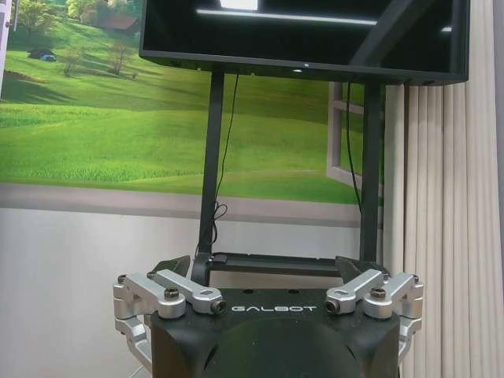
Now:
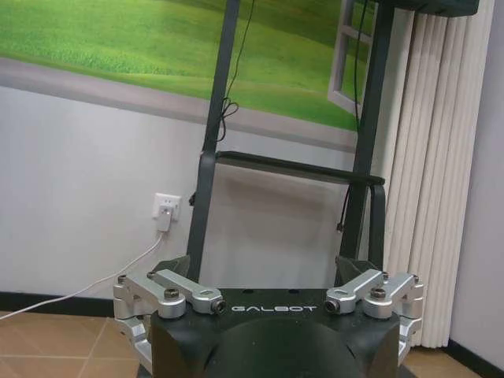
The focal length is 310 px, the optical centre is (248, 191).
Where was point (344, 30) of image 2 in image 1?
[335, 105]
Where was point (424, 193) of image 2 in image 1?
[445, 271]
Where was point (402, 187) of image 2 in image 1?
[417, 267]
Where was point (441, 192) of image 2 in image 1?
[466, 268]
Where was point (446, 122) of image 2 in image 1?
[459, 190]
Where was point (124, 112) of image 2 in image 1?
[127, 217]
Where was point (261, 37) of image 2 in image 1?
[251, 127]
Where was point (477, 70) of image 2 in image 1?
[487, 129]
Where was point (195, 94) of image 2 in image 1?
[192, 191]
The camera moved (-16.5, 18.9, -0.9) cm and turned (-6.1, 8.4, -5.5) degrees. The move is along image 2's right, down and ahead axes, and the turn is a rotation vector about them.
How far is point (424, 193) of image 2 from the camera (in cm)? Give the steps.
Same point in image 1: (445, 271)
Lens distortion: small
Without the rotation = (445, 271) rotated by (6.1, -8.4, 5.5) degrees = (377, 247)
Disparity in y = 247 - 193 = 54 px
Pixels from centre = 247 - 191 = 56 px
Depth = (focal length * move down - pixels from centre * move ahead) / disparity = (310 * 18.9 - 56 * (-0.9)) / 54 = (5859 - (-50.4)) / 54 = 5909.4 / 54 = 109.4 cm
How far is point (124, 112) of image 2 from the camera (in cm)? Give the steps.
Same point in image 1: (127, 217)
Lens distortion: small
Without the rotation = (127, 217) rotated by (6.1, -8.4, 5.5) degrees = (71, 170)
Disparity in y = 170 - 112 = 58 px
Pixels from centre = 170 - 191 = -21 px
Depth = (focal length * move down - pixels from centre * move ahead) / disparity = (310 * 18.9 - (-21) * (-0.9)) / 58 = (5859 - 18.9) / 58 = 5840.1 / 58 = 100.7 cm
